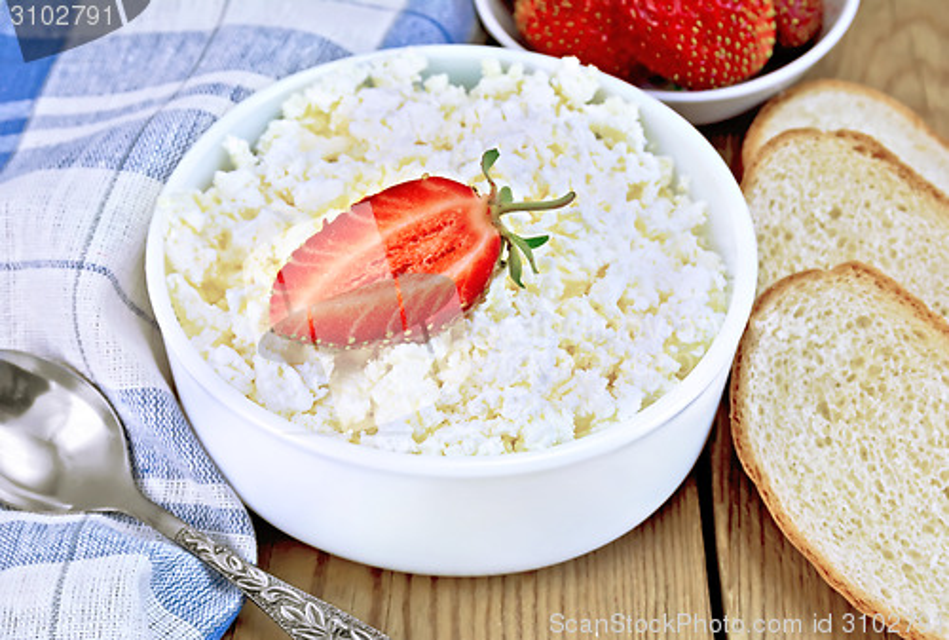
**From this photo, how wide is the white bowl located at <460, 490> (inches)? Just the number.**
4.5

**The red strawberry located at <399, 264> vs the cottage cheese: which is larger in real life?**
cottage cheese

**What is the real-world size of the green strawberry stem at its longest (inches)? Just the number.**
1.2

